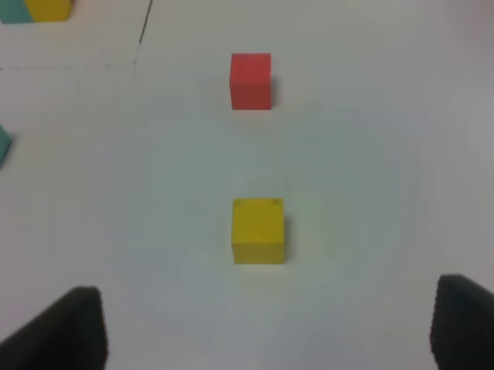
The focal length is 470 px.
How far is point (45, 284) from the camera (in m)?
0.375
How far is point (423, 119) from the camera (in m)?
0.465
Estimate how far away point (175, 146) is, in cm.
45.6
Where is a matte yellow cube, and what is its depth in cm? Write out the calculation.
Pixel: (258, 223)
Endpoints: (258, 198), (258, 264)
Apparent size = 264 - 198 = 66 px
Actual size ≈ 5.2 cm
Distance = focal length * actual size / apparent size = 470 * 5.2 / 66 = 37.0 cm
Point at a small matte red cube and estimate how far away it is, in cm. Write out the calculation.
Pixel: (251, 68)
Endpoints: (250, 54), (250, 109)
Apparent size = 109 - 54 = 55 px
Actual size ≈ 5.4 cm
Distance = focal length * actual size / apparent size = 470 * 5.4 / 55 = 46.1 cm
